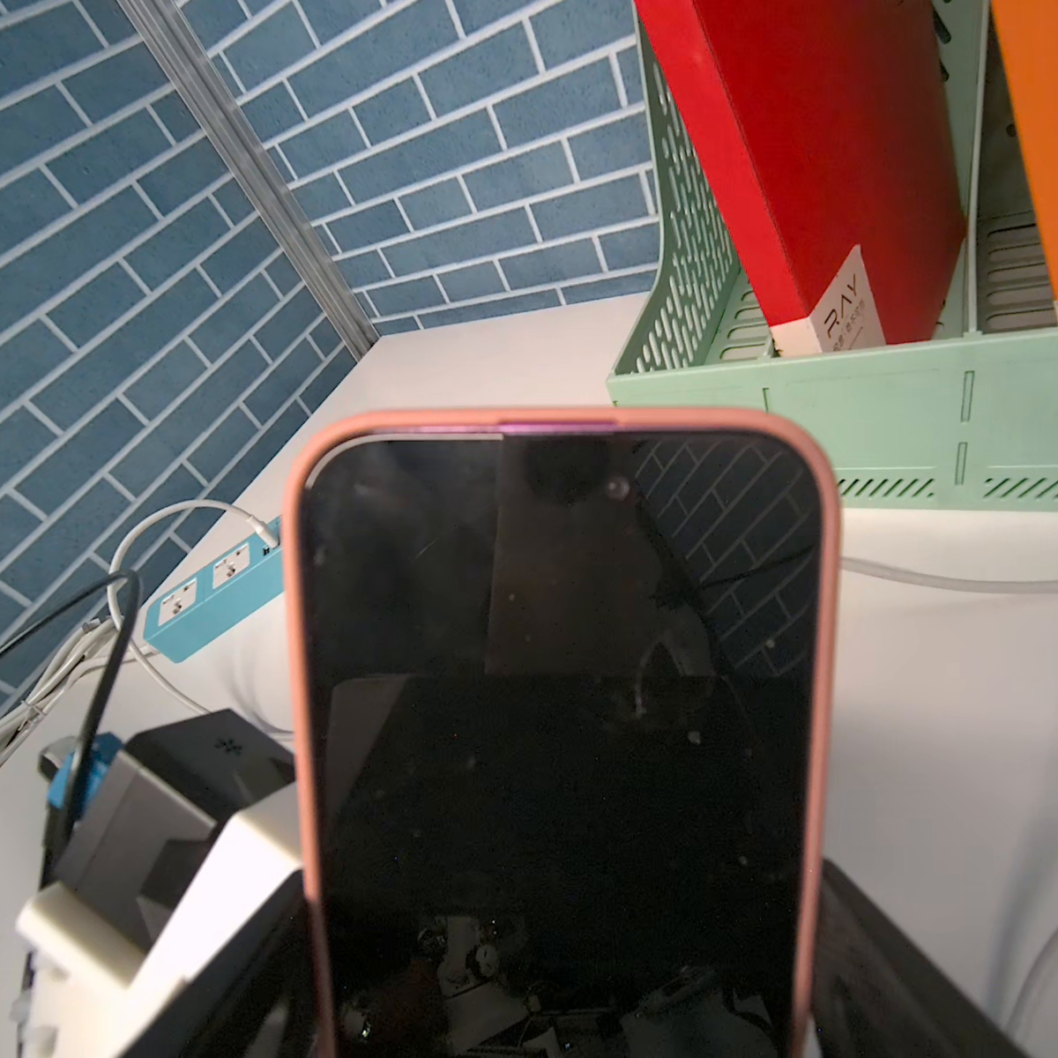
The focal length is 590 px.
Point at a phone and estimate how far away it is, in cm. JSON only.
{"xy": [563, 589], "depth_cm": 8.2}
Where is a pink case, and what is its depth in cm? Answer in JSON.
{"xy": [458, 420], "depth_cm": 7.8}
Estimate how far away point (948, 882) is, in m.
0.20
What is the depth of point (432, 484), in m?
0.08
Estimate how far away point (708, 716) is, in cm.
8.3
